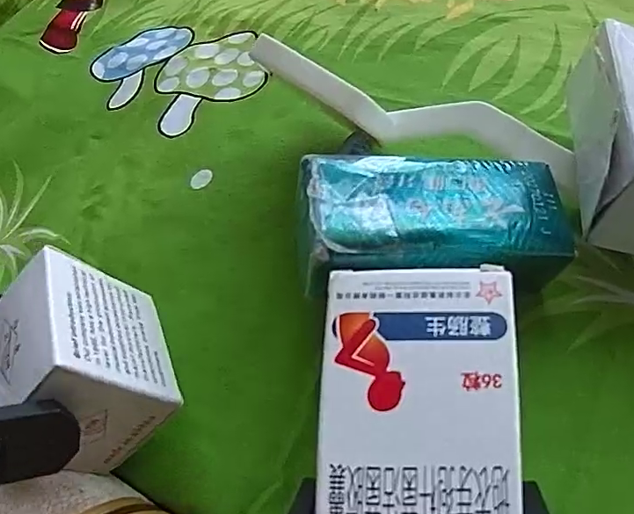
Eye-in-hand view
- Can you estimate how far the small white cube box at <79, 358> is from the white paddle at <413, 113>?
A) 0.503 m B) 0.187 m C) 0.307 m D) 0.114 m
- D) 0.114 m
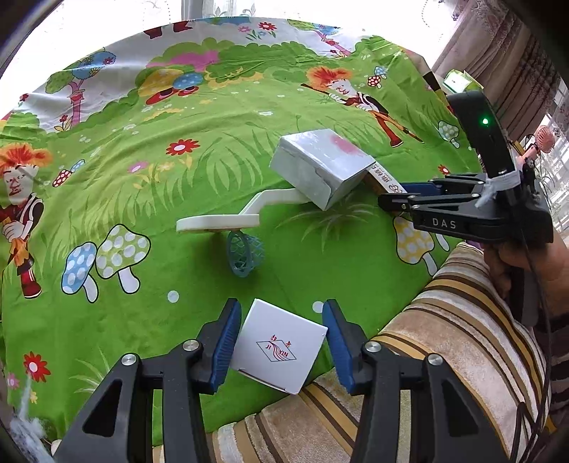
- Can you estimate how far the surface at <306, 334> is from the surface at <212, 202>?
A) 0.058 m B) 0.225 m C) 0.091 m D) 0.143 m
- D) 0.143 m
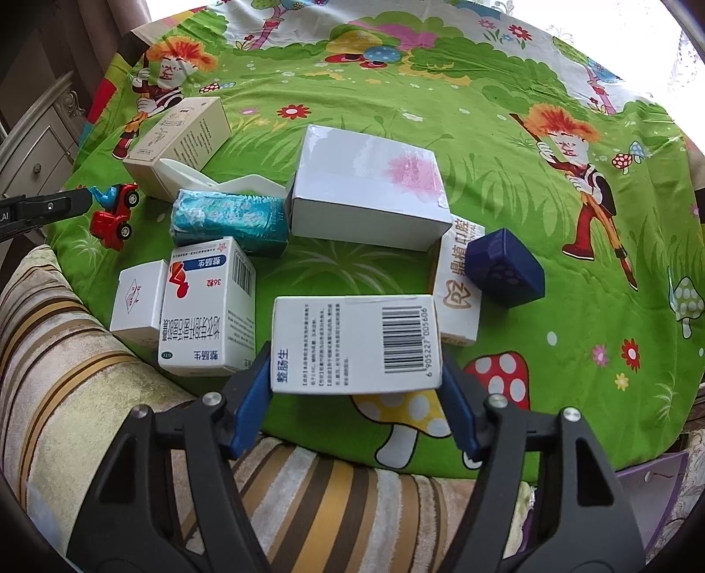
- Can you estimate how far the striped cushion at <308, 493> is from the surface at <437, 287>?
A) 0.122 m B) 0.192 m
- A) 0.122 m
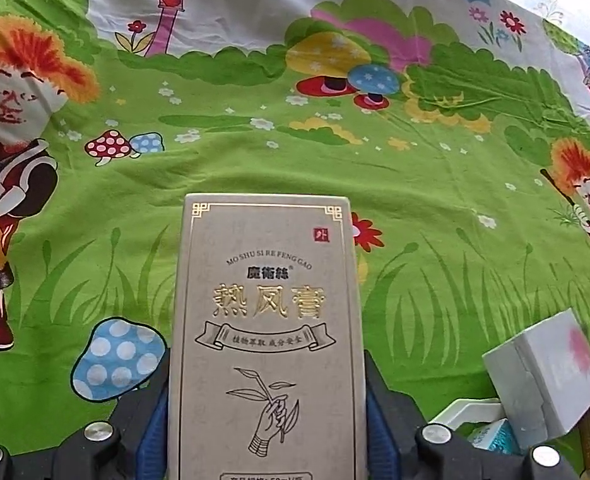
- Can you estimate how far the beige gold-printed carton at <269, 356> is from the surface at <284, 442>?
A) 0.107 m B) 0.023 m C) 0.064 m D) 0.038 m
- B) 0.023 m
